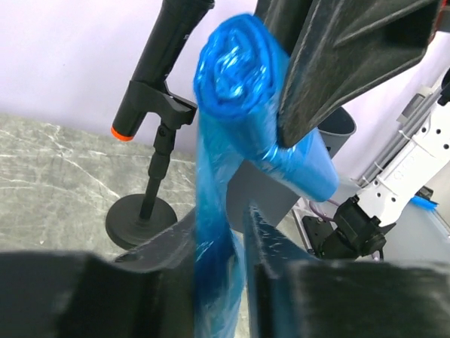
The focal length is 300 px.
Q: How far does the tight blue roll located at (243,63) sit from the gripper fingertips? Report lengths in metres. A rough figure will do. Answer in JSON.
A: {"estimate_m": 0.09}
